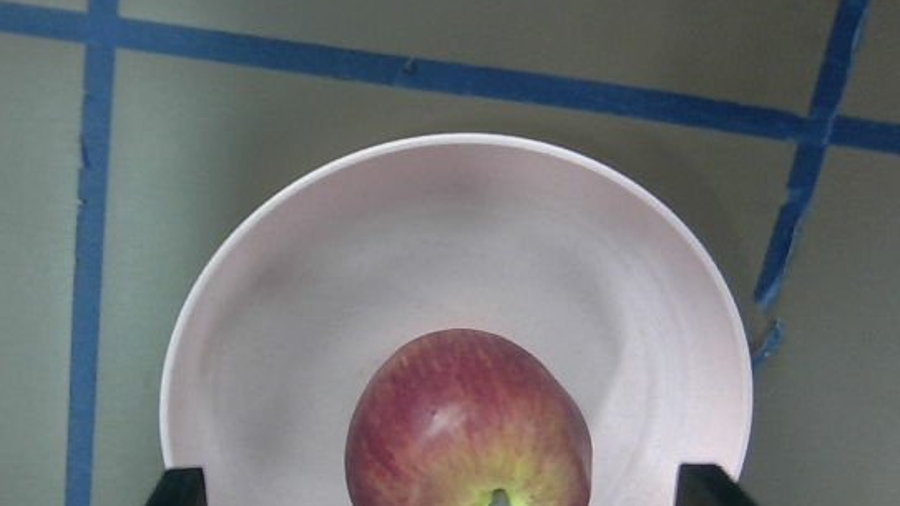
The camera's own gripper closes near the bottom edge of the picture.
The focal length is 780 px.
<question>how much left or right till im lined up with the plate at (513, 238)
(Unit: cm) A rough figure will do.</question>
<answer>3 cm right</answer>
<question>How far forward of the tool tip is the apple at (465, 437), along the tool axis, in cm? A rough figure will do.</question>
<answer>5 cm</answer>
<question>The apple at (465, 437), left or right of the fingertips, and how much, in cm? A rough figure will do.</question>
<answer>1 cm right</answer>
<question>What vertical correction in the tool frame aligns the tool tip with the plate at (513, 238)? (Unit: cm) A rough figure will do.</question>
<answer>4 cm up</answer>
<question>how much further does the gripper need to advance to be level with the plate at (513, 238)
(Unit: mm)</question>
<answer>113 mm</answer>
